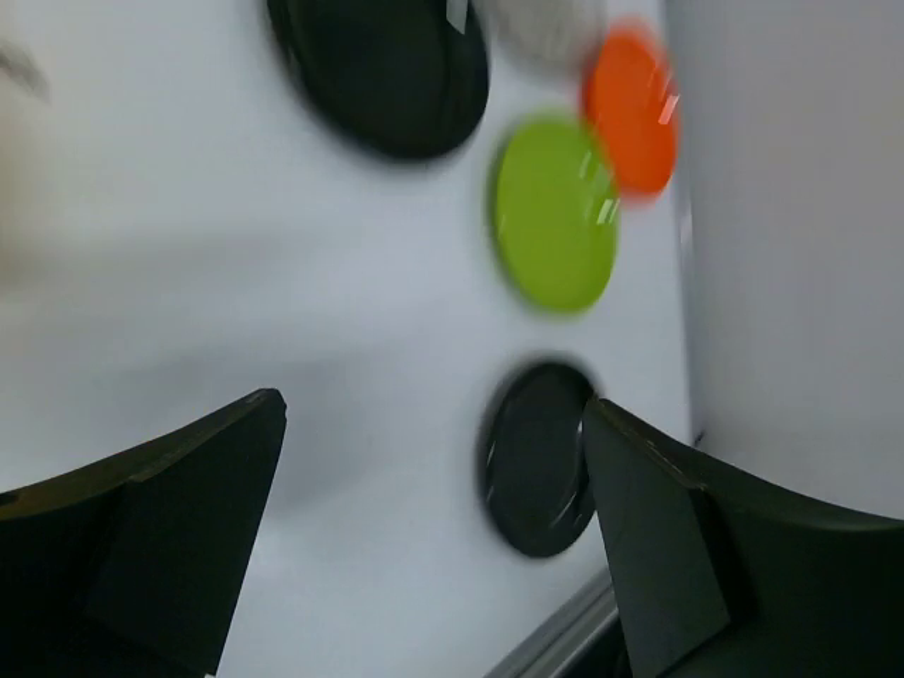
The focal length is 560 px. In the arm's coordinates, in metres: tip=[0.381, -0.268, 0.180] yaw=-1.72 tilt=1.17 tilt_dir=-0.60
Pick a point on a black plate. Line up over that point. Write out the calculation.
Black plate: at (384, 67)
Going straight down, the gripper lands at: (198, 398)
Gap right in the picture ≈ 0.092 m
Gap up in the picture ≈ 0.197 m
Picture right, in the arm's axes = (cos(yaw), sin(yaw)) = (cos(-1.72), sin(-1.72)) = (-0.149, -0.989)
Picture up, in the arm's axes = (-sin(yaw), cos(yaw)) = (0.989, -0.149)
Move = gap right * picture right + gap up * picture up = 0.092 * (-0.149, -0.989) + 0.197 * (0.989, -0.149) = (0.181, -0.120) m
New position = tip + move = (0.381, -0.268) + (0.181, -0.120) = (0.562, -0.388) m
Length of the move = sqrt(0.181^2 + (-0.120)^2) = 0.217 m
Lined up to begin with (within 0.02 m)? 0.217 >= 0.02, so no
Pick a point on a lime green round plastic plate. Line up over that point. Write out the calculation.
Lime green round plastic plate: at (557, 198)
Going straight down, the gripper lands at: (198, 398)
Gap right in the picture ≈ 0.276 m
Gap up in the picture ≈ 0.165 m
Picture right, in the arm's axes = (cos(yaw), sin(yaw)) = (cos(-1.72), sin(-1.72)) = (-0.149, -0.989)
Picture up, in the arm's axes = (-sin(yaw), cos(yaw)) = (0.989, -0.149)
Move = gap right * picture right + gap up * picture up = 0.276 * (-0.149, -0.989) + 0.165 * (0.989, -0.149) = (0.122, -0.298) m
New position = tip + move = (0.381, -0.268) + (0.122, -0.298) = (0.503, -0.566) m
Length of the move = sqrt(0.122^2 + (-0.298)^2) = 0.322 m
Lined up to begin with (within 0.02 m)? 0.322 >= 0.02, so no
